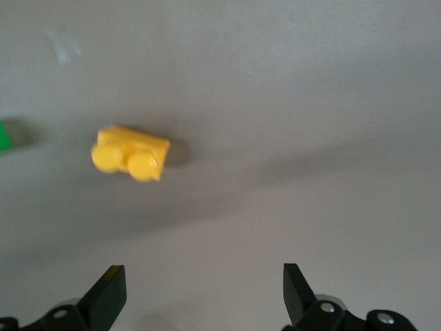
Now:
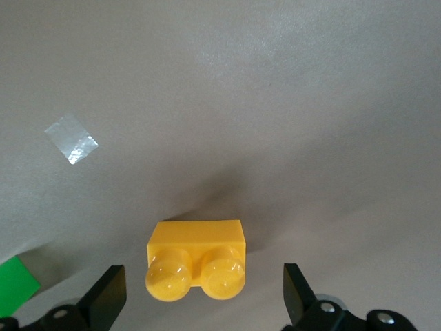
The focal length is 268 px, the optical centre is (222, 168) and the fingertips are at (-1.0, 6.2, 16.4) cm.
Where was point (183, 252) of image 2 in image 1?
[122, 143]
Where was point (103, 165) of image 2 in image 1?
[81, 71]
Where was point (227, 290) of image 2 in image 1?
[142, 172]
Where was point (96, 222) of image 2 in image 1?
[67, 110]
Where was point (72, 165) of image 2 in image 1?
[58, 64]
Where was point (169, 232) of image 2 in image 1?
[117, 130]
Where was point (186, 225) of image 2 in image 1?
[130, 130]
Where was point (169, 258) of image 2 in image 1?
[111, 144]
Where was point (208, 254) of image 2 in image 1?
[138, 150]
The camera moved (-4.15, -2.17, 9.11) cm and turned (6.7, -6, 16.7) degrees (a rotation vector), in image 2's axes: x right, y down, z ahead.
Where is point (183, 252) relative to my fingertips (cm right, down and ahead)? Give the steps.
Match in image 1: (122, 143)
Lens distortion: small
Without the rotation = (122, 143) rotated by (-6.7, 6, -16.7) degrees = (154, 199)
Disparity in y = 199 − 252 = -53 px
Pixels from centre = 199 − 168 = 31 px
Depth = (focal length × move down − pixels from centre × move ahead) ÷ disparity = (268 × (-2.17) − 31 × 9.11) ÷ (-53) = (-581.56 − 282.41) ÷ (-53) = -863.97 ÷ (-53) = 16.3 cm
Right of the camera = (x − centre x) × depth ÷ focal length = (183 − 222) × 16.3 ÷ 268 = -2.4 cm
Down from the camera = (y − centre y) × depth ÷ focal length = (252 − 168) × 16.3 ÷ 268 = 5.1 cm
Offset = (right, down, depth) − fingertips = (-2.4, 5.1, 16.3) − (-1.0, 6.2, 16.4) = (-1.4, -1.1, -0.1) cm
Would closing now pinch that exact spot? maybe
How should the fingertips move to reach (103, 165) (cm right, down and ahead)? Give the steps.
Match in image 1: (81, 71)
Lens distortion: small
Without the rotation = (81, 71) rotated by (-6.7, 6, -16.7) degrees = (102, 145)
Disparity in y = 145 − 165 = -20 px
Pixels from centre = 145 − 168 = -23 px
Depth = (focal length × move down − pixels from centre × move ahead) ÷ disparity = (268 × (-2.17) − (-23) × 9.11) ÷ (-20) = (-581.56 − (-209.53)) ÷ (-20) = -372.03 ÷ (-20) = 18.6 cm
Right of the camera = (x − centre x) × depth ÷ focal length = (103 − 222) × 18.6 ÷ 268 = -8.3 cm
Down from the camera = (y − centre y) × depth ÷ focal length = (165 − 168) × 18.6 ÷ 268 = -0.2 cm
Offset = (right, down, depth) − fingertips = (-8.3, -0.2, 18.6) − (-1.0, 6.2, 16.4) = (-7.3, -6.4, 2.2) cm
Would closing now pinch that exact spot? no
